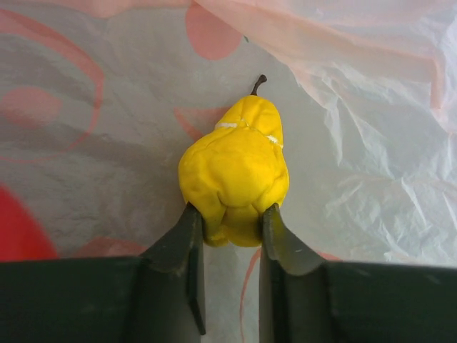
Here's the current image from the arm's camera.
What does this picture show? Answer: It shows a close view of a dark two-fingered gripper at a yellow, stemmed object on crinkled, translucent plastic.
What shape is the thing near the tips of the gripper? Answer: It is roughly pear-shaped, narrower toward the stem and rounder below.
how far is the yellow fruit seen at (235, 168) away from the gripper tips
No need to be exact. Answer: roughly 4 cm
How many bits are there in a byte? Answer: Eight bits
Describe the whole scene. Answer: A gripper with two dark fingers is positioned at a yellow object with a short dark stem at the top. Around it is thin, pale, crinkled plastic with faint pinkish-orange markings. A blurry red shape is at the left edge.
